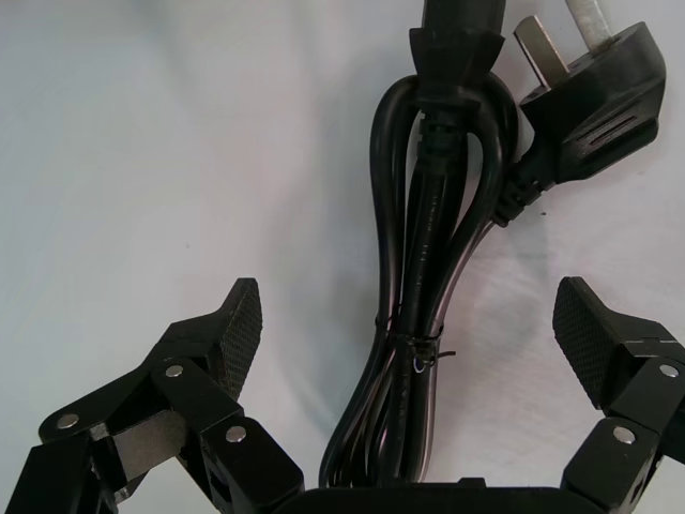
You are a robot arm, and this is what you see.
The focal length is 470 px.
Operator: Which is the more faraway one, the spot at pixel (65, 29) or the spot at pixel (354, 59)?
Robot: the spot at pixel (65, 29)
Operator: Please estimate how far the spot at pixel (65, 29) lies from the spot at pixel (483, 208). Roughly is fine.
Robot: about 0.20m
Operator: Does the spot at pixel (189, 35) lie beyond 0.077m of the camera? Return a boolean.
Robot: true
